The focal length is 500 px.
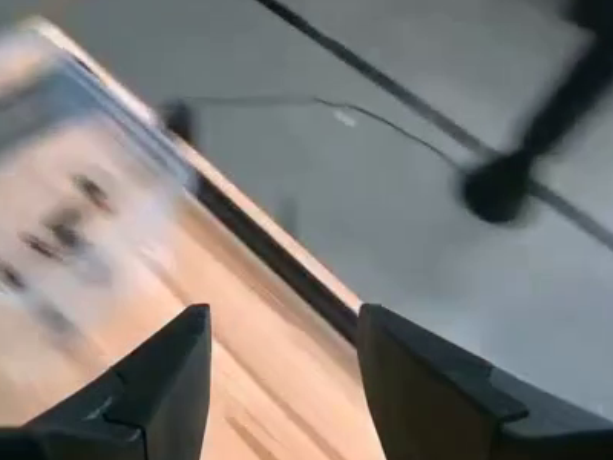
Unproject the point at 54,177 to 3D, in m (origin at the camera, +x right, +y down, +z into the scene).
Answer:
(-0.291, -0.061, 0.543)

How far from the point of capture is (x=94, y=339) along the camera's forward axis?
0.454m

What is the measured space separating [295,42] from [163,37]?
1.827 feet

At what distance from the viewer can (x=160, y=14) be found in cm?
211.9

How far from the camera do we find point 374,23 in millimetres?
2308

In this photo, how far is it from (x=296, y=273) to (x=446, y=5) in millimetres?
2340

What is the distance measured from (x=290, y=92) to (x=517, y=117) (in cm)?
90.3

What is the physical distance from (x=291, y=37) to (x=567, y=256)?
1.360 m

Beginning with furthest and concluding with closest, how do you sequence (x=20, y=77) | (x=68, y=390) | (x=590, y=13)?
(x=590, y=13), (x=20, y=77), (x=68, y=390)

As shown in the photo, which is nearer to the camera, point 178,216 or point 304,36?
point 178,216

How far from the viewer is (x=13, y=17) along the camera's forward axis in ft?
6.429

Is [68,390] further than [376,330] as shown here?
Yes

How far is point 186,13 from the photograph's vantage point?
7.064 ft

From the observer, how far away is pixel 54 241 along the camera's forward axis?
1.640ft

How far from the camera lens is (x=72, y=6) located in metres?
2.060

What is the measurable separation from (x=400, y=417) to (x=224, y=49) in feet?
7.045

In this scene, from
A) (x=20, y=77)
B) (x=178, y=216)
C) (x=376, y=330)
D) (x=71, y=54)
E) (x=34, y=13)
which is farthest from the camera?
(x=34, y=13)

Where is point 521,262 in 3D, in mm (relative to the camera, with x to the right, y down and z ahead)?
(681, 107, 1693)

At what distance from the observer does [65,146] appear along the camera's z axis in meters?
0.570

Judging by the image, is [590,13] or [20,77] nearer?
[20,77]

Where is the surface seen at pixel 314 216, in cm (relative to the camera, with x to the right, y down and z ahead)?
(2.1, -4.2, 165.6)

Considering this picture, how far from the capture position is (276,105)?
75.64 inches

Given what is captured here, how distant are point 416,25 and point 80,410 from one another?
2.525 m
